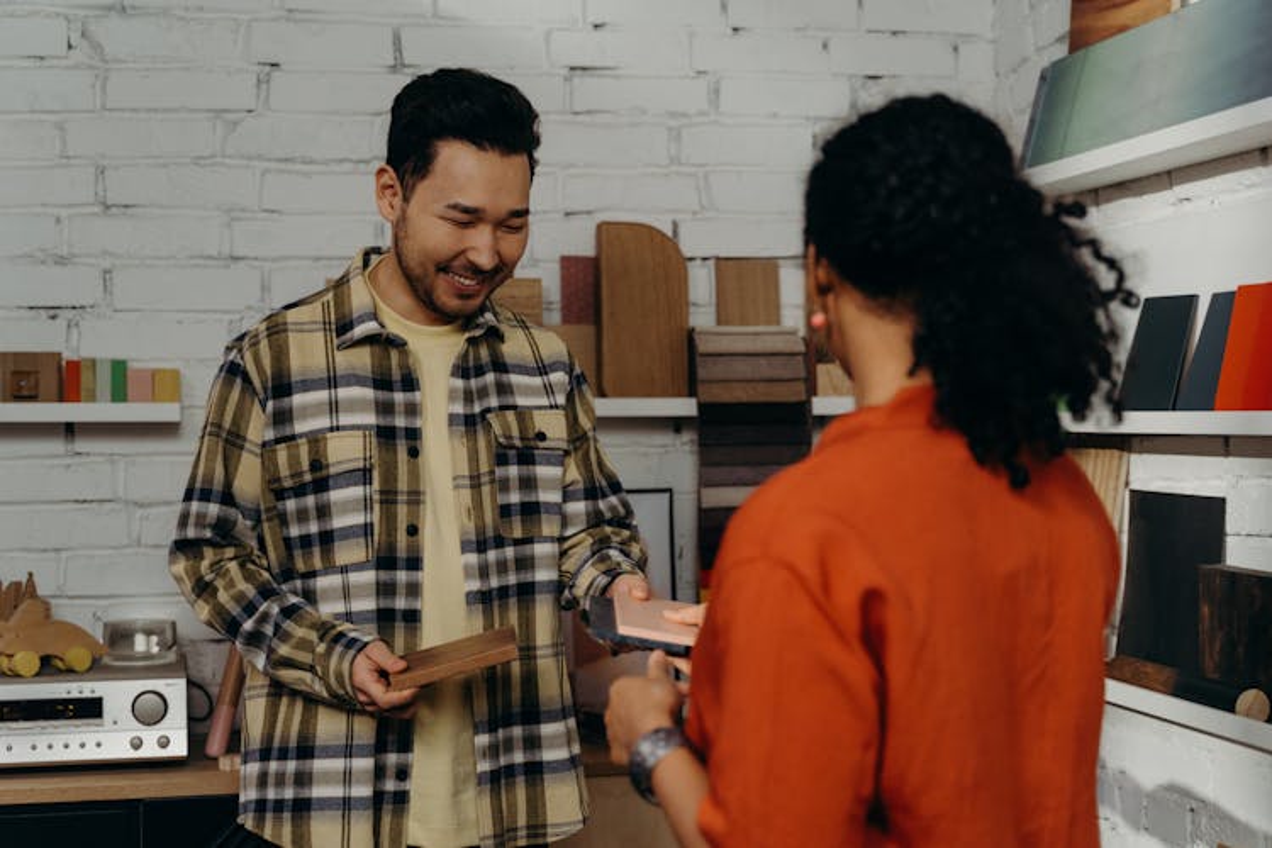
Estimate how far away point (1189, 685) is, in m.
1.912
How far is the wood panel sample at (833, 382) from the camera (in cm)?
259.2
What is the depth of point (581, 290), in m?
2.562
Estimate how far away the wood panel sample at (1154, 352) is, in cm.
200.6
